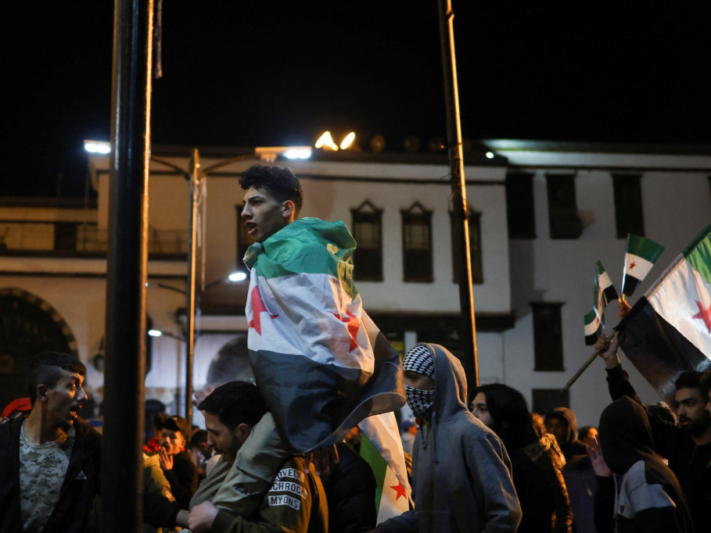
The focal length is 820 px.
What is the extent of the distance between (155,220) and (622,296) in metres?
24.4

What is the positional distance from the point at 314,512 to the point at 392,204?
28.5 metres

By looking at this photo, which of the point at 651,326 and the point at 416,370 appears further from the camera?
the point at 651,326

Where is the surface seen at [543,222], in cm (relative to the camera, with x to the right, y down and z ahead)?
(759, -179, 3300)

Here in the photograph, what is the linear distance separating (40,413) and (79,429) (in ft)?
0.84

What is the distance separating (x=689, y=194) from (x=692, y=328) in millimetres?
28196

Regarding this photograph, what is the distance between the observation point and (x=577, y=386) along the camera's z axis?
31.2 metres

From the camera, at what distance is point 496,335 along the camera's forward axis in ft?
105

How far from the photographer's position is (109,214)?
3501mm

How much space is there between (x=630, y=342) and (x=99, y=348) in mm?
23468

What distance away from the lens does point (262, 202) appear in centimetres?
365

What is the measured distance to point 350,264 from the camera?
359 centimetres

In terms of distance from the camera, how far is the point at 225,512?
3244mm

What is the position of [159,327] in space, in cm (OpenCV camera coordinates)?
(-696, 218, 2900)

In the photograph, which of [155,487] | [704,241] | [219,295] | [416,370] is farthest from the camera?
[219,295]

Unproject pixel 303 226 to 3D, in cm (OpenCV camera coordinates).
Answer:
(-22, -17, 351)

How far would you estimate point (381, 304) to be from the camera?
3111 cm

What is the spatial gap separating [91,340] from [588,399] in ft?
60.0

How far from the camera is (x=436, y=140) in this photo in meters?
33.5

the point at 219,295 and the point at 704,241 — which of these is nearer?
the point at 704,241

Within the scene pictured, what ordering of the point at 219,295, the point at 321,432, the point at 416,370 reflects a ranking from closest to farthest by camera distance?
1. the point at 321,432
2. the point at 416,370
3. the point at 219,295

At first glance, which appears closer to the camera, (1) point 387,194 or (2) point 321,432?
(2) point 321,432

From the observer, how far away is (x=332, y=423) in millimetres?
3213
